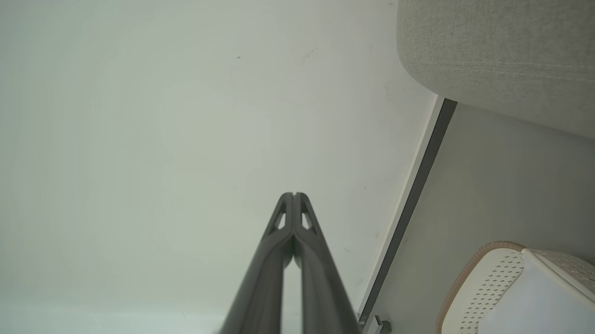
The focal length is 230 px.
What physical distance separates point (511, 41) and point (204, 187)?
0.708 metres

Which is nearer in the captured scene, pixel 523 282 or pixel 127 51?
pixel 523 282

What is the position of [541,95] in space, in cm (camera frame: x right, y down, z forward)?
(18.8, -6.8, 16.2)

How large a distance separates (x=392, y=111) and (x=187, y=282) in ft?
3.133

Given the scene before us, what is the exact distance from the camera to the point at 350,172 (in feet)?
2.318

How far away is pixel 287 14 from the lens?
49.8cm

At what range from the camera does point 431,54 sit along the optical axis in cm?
25.8

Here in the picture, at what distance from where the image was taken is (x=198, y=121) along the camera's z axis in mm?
601

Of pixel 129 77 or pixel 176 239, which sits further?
pixel 176 239

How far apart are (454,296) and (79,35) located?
0.986m

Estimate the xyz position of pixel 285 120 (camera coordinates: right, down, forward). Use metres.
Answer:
(-0.031, -0.173, 0.616)

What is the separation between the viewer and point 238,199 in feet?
2.379

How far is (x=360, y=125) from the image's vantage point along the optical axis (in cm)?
63.8

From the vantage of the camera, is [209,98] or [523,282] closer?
[523,282]

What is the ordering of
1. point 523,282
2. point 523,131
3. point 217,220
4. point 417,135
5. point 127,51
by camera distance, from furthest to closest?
point 217,220 → point 417,135 → point 127,51 → point 523,131 → point 523,282

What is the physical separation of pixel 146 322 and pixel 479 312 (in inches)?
49.04

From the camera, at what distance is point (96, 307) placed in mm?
923

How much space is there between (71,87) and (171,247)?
21.63 inches

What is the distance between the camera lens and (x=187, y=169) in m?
0.663

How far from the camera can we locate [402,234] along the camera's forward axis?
0.843m

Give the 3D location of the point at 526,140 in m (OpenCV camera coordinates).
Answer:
(0.468, -0.088, 0.437)

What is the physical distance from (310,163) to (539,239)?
0.534 meters

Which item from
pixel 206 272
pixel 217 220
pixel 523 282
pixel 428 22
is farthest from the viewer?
pixel 206 272
